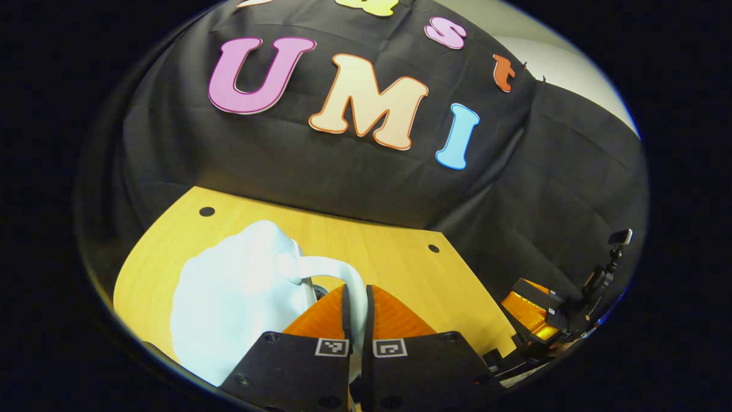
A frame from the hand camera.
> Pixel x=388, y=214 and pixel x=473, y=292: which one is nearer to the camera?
pixel x=473, y=292
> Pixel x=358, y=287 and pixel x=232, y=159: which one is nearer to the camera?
pixel x=358, y=287
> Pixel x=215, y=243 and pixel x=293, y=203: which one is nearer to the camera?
pixel x=215, y=243
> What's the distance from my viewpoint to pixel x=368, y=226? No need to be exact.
72 cm
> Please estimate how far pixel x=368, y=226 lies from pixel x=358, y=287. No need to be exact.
60 cm
